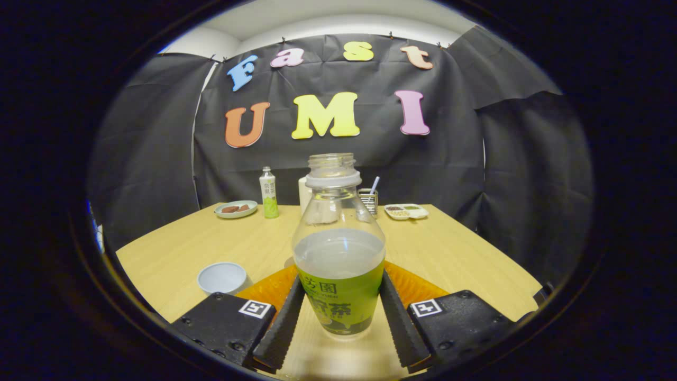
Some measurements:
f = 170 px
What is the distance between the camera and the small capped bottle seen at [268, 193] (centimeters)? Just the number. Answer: 58.8
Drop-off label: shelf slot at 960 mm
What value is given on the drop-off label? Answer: 960 mm
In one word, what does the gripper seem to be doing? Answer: Grasping
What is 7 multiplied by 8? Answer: Seven multiplied by eight is 56.
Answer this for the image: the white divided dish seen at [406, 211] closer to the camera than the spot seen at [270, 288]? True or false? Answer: false
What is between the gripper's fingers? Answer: A clear bottle with a green label
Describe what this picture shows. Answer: A fisheye view shows a gripper around an object on a wooden table, with other tableware nearby and colourful letters on a black curtain behind.
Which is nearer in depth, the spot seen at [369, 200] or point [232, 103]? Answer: spot seen at [369, 200]
